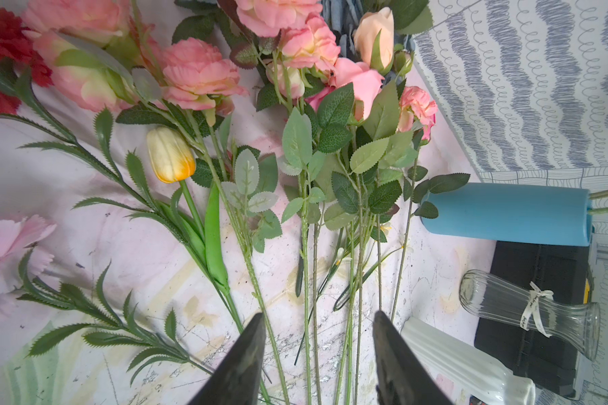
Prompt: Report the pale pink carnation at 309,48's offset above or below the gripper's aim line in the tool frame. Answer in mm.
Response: up: 107 millimeters

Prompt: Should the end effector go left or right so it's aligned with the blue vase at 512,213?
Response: right

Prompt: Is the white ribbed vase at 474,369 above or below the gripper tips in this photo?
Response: below

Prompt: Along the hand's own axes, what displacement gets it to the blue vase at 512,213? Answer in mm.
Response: right: 283 millimeters, down: 82 millimeters and forward: 224 millimeters

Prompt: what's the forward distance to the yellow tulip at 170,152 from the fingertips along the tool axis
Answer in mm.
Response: 119 millimeters

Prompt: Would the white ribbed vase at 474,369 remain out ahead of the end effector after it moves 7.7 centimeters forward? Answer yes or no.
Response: yes

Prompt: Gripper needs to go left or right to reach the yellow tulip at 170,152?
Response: left

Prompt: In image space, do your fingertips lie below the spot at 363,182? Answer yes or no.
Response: yes

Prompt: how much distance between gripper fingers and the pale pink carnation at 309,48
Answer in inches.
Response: 7.8 inches

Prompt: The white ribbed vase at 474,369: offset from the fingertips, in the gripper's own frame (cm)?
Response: right: 22.6 centimeters, down: 27.1 centimeters and forward: 12.7 centimeters

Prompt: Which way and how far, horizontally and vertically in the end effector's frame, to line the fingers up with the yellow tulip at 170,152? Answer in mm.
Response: left: 122 millimeters and up: 34 millimeters

